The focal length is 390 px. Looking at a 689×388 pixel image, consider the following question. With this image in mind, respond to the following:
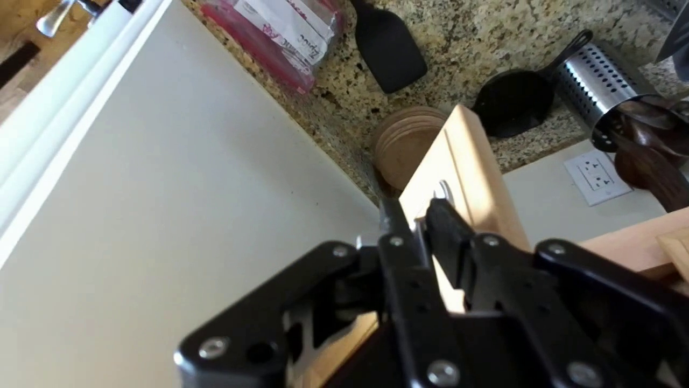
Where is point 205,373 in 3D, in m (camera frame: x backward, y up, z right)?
(-0.076, -0.035, -0.027)

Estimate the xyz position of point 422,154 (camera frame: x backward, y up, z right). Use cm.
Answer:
(-80.2, 8.2, 15.3)

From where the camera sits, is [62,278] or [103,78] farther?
[103,78]

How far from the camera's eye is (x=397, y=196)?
932mm

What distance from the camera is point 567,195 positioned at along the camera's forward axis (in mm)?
735

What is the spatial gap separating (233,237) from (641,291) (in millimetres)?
414

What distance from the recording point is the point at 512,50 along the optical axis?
2.396 ft

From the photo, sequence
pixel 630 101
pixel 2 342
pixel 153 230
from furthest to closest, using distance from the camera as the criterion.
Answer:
pixel 630 101, pixel 153 230, pixel 2 342

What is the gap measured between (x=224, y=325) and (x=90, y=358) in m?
0.263

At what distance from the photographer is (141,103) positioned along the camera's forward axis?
420mm

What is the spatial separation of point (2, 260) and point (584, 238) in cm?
76.4

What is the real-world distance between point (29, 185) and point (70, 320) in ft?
0.431

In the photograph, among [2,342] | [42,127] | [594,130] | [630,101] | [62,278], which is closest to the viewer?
[2,342]

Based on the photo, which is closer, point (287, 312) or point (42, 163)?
point (287, 312)

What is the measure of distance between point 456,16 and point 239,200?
48.9 centimetres

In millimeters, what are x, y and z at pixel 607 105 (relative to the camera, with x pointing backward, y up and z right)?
(-627, 142, 414)

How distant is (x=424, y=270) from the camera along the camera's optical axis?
0.104 meters

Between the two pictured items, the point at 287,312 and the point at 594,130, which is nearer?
the point at 287,312

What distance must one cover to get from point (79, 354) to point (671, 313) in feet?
1.095

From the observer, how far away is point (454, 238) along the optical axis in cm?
14.1

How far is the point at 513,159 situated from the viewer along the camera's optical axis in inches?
32.37

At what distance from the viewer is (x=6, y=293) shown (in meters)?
0.254

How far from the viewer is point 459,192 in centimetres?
18.5
